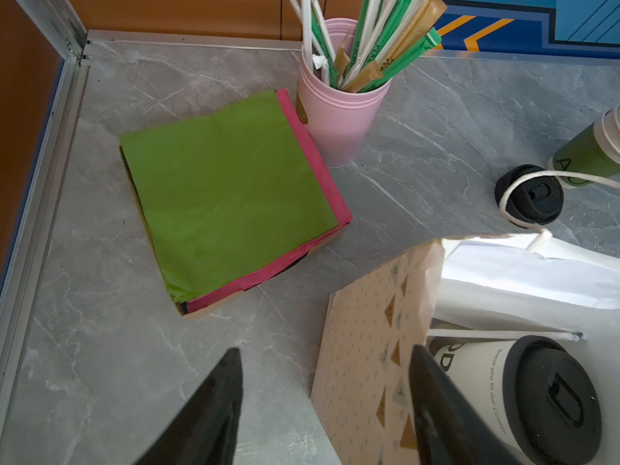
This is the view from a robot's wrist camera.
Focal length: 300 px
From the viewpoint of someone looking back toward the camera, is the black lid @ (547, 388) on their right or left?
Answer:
left
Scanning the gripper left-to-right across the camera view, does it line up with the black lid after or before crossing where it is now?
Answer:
after
